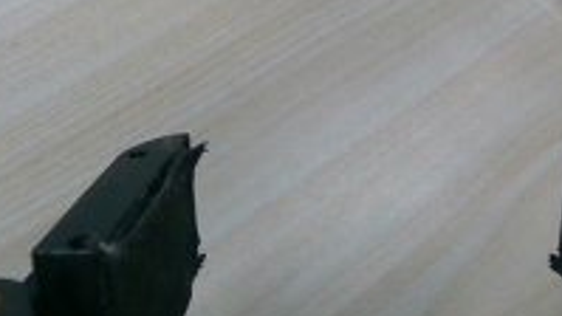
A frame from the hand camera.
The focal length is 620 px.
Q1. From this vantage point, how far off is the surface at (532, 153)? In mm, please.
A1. 141 millimeters

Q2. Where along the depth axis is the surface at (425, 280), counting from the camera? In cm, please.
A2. 12.8 centimeters

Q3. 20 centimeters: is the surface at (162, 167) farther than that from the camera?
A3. no

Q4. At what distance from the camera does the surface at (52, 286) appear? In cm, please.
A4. 7.0 centimeters

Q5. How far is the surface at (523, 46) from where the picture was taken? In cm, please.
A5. 15.6 centimeters

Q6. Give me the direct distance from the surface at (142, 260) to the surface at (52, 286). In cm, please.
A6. 1.1 centimeters

